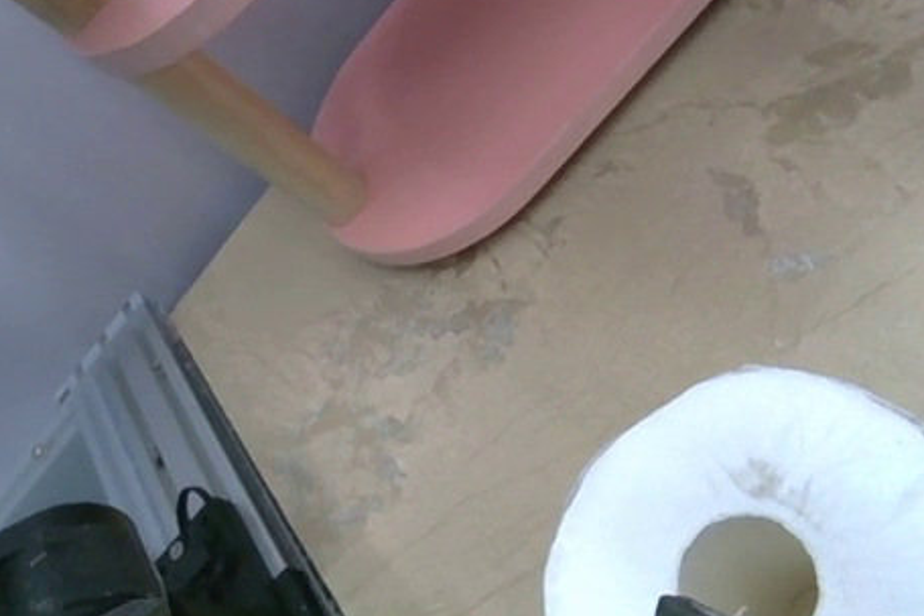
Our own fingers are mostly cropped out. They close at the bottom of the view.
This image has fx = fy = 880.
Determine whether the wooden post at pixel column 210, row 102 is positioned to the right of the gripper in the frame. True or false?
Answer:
false
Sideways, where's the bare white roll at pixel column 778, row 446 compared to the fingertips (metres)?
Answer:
Best guess: 0.095 metres right.
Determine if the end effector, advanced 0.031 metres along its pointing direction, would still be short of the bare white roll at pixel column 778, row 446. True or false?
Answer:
true
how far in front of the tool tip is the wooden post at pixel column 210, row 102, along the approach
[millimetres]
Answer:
The wooden post at pixel column 210, row 102 is 302 millimetres ahead.
